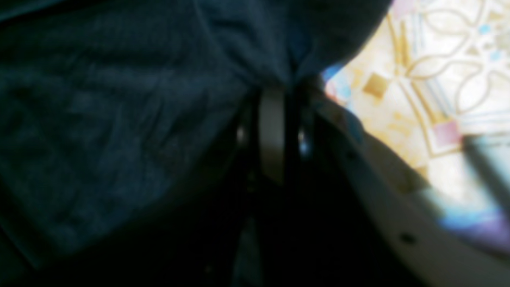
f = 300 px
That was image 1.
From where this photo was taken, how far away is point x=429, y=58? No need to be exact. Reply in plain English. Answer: It's 90 millimetres away.
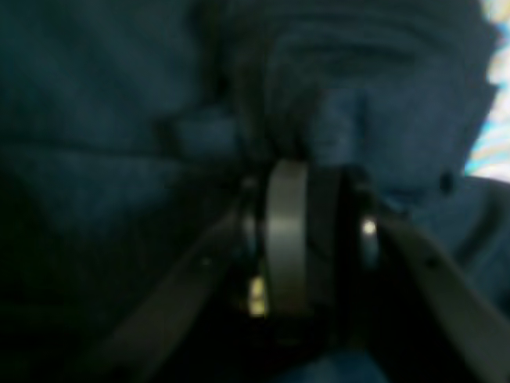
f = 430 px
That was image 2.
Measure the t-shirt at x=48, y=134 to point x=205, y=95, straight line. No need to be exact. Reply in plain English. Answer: ~53 millimetres
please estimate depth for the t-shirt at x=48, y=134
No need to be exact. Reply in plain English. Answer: Roughly 154 millimetres from the viewpoint.
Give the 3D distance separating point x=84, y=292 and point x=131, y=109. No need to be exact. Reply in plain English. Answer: About 64 millimetres, straight-line.
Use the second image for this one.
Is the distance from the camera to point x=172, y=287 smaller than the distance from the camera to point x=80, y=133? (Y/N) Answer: Y
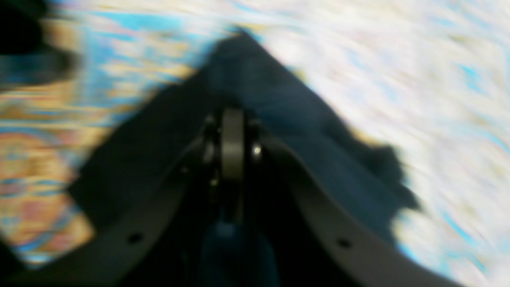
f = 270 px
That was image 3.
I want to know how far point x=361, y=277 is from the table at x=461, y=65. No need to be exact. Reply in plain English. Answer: Around 275 millimetres.
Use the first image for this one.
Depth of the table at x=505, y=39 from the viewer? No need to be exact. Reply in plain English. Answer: The camera is 79 millimetres from the table at x=505, y=39.
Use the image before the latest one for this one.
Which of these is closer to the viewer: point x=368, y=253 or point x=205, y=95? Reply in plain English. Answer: Point x=368, y=253 is the nearer one.
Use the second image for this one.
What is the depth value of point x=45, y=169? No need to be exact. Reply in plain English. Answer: Depth: 150 millimetres.
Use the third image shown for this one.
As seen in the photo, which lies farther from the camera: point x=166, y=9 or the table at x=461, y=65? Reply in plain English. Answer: The table at x=461, y=65 sits farther back.
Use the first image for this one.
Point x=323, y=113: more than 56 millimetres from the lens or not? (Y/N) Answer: Y
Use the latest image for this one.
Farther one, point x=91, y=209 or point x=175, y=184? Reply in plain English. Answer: That's point x=91, y=209.
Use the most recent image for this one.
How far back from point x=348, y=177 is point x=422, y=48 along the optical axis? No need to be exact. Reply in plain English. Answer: It's 43 millimetres deeper.
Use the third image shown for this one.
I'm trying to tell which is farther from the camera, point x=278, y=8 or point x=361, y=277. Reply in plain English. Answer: Point x=278, y=8 is further.
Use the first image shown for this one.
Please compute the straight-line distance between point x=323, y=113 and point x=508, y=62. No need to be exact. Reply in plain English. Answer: Approximately 56 millimetres.
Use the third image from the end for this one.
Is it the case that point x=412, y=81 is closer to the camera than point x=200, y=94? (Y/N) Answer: Y
